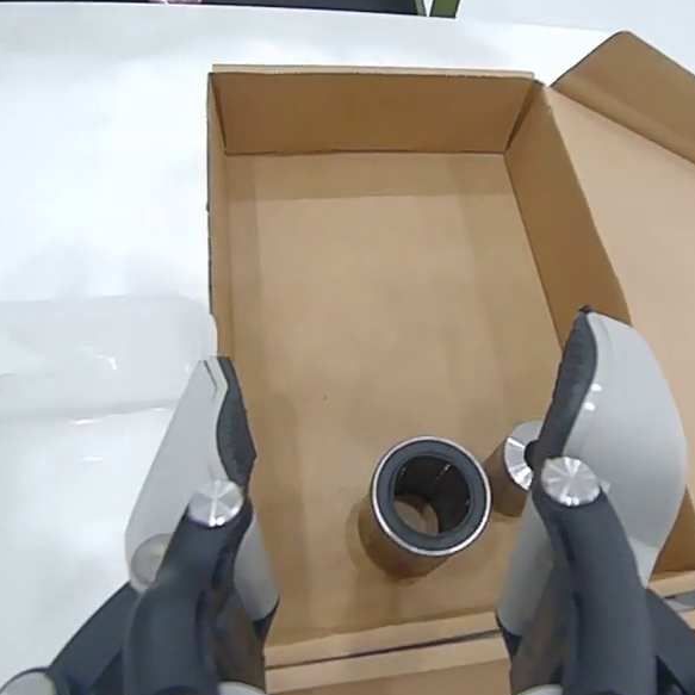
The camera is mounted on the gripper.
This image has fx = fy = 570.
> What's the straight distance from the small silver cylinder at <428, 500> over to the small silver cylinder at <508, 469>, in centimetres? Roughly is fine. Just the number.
4
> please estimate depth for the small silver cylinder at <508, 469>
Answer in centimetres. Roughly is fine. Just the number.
27
